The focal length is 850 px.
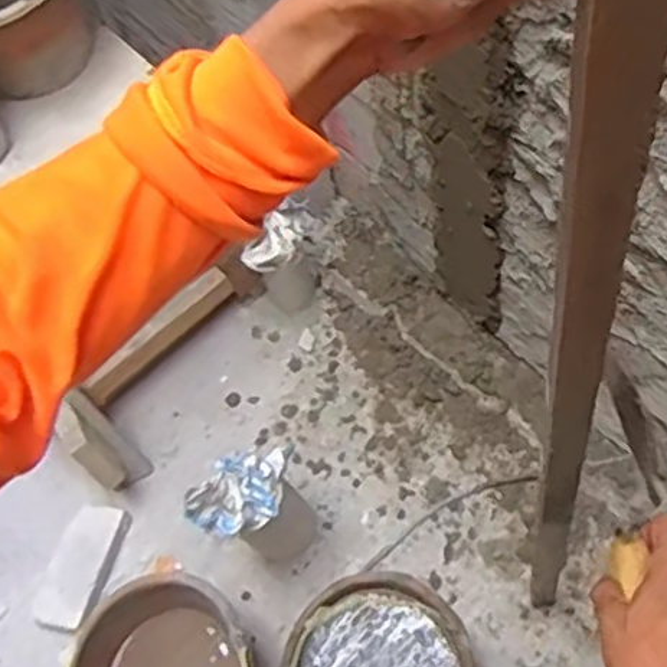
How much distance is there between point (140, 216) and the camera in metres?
0.391

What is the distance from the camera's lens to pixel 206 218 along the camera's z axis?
39.1 centimetres

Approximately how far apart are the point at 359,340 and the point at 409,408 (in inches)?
6.84

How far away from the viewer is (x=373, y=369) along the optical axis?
1680 millimetres

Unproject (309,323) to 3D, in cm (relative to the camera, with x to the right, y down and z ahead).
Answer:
(-4.4, -2.7, 172.9)

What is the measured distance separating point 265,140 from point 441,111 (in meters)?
0.812

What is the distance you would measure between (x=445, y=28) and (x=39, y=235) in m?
0.201

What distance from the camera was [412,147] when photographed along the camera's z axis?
1350 millimetres

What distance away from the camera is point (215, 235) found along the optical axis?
1.359 feet

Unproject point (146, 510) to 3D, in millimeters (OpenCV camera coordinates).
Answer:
(-324, 303, 1609)

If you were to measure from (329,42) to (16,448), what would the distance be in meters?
0.237

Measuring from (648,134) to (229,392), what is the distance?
53.55 inches

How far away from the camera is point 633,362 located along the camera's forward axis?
1209mm

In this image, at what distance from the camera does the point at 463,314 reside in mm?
1651

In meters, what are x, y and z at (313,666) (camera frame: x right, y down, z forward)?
(-0.022, 0.462, 1.292)

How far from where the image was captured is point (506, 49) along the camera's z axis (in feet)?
3.176

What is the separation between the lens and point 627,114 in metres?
0.392
